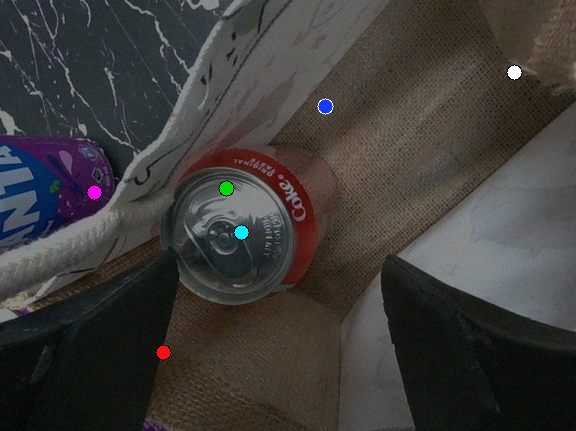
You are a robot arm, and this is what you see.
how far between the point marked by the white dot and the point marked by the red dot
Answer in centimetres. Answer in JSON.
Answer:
{"result_cm": 22.3}
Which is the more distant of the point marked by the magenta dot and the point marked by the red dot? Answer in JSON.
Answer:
{"result": "point marked by the magenta dot"}
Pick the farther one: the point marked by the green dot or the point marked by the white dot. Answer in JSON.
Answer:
{"result": "point marked by the white dot"}
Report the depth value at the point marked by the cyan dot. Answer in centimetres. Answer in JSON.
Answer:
{"result_cm": 14.1}
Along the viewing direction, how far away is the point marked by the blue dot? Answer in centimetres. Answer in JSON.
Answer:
{"result_cm": 23.3}
